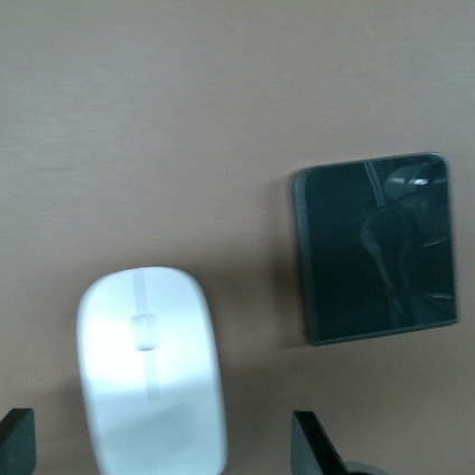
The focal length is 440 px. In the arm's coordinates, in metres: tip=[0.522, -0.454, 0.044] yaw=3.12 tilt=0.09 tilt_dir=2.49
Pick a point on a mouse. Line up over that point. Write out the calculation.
Mouse: pixel (146, 340)
Going straight down, the gripper lands at: (163, 379)
Gap right in the picture ≈ -0.007 m
Gap up in the picture ≈ 0.019 m
Picture right, in the arm's axes = (cos(yaw), sin(yaw)) = (cos(3.12), sin(3.12)) = (-1.000, 0.022)
Picture up, in the arm's axes = (-sin(yaw), cos(yaw)) = (-0.022, -1.000)
Move = gap right * picture right + gap up * picture up = -0.007 * (-1.000, 0.022) + 0.019 * (-0.022, -1.000) = (0.007, -0.019) m
Target = tip + move = (0.522, -0.454) + (0.007, -0.019) = (0.529, -0.473) m
Length of the move = sqrt(0.007^2 + (-0.019)^2) = 0.02025 m
Already lined up (within 0.02 m)? 0.02025 >= 0.02, so no
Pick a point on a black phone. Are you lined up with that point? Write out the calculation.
Black phone: pixel (374, 216)
Going straight down, the gripper lands at: (163, 379)
Gap right in the picture ≈ 0.103 m
Gap up in the picture ≈ 0.072 m
Picture right, in the arm's axes = (cos(yaw), sin(yaw)) = (cos(3.12), sin(3.12)) = (-1.000, 0.022)
Picture up, in the arm's axes = (-sin(yaw), cos(yaw)) = (-0.022, -1.000)
Move = gap right * picture right + gap up * picture up = 0.103 * (-1.000, 0.022) + 0.072 * (-0.022, -1.000) = (-0.105, -0.070) m
Target = tip + move = (0.522, -0.454) + (-0.105, -0.070) = (0.417, -0.524) m
Length of the move = sqrt((-0.105)^2 + (-0.070)^2) = 0.126 m
Lined up (within 0.02 m)? 0.126 >= 0.02, so no
